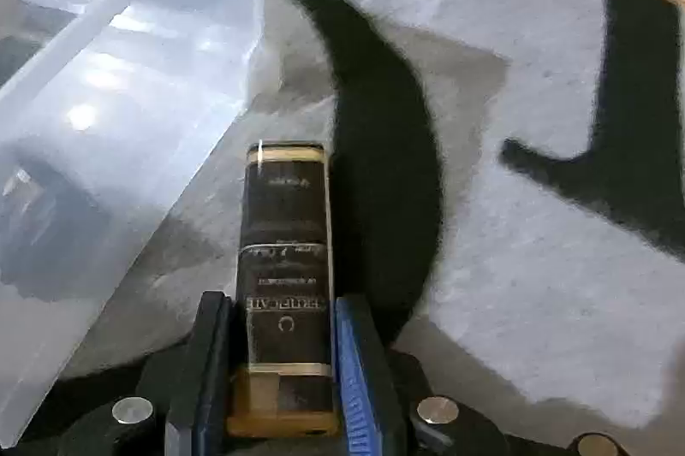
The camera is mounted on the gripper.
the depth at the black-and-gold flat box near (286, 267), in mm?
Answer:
121 millimeters.
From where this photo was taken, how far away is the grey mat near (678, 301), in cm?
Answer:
12.4 centimeters.
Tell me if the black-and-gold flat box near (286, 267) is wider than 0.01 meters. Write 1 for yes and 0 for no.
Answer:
1
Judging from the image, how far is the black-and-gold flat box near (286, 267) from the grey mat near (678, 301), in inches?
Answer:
4.7 inches.
